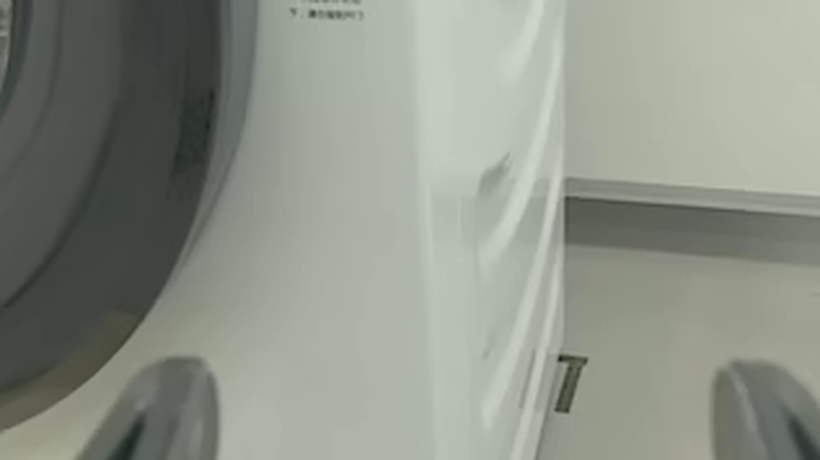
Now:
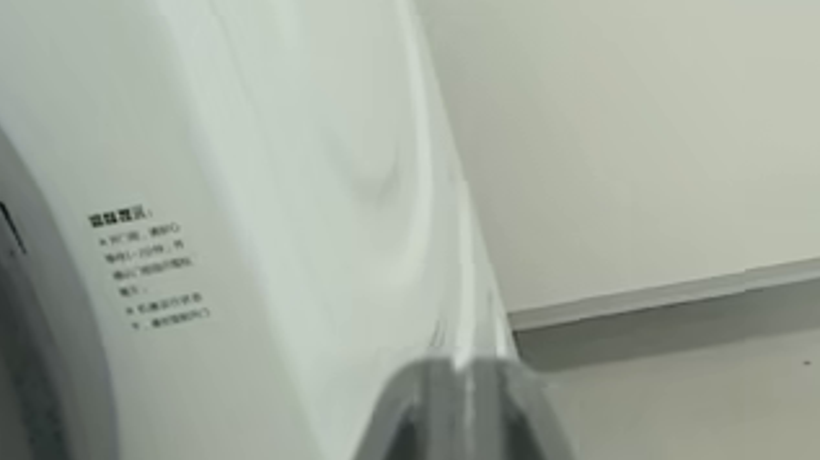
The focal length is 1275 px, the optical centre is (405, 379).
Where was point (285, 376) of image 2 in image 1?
[412, 109]
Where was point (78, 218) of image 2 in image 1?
out of view
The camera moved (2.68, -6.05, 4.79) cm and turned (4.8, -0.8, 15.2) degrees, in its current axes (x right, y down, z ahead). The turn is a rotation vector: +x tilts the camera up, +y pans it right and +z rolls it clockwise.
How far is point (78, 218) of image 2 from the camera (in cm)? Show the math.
In image 1: out of view, so can't triangulate
Depth ≈ 40.6 cm
